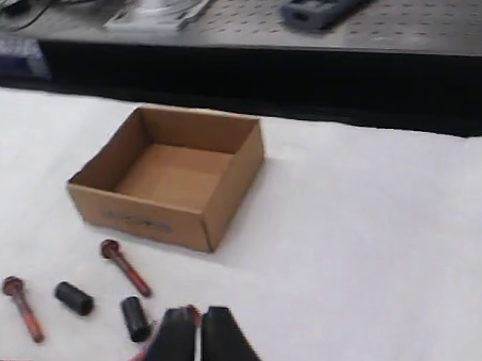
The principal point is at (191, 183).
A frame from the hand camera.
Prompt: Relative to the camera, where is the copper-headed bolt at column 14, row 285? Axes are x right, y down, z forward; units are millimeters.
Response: (-159, 93, 463)

